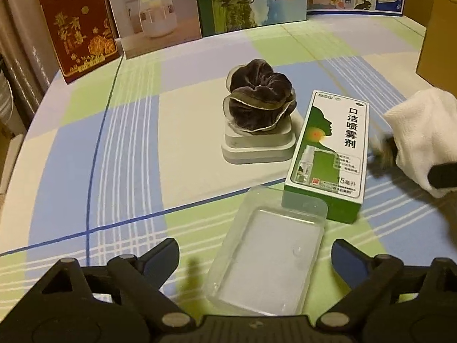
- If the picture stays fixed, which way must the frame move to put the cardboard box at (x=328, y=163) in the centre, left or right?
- right
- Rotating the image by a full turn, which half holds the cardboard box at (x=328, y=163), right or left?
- right
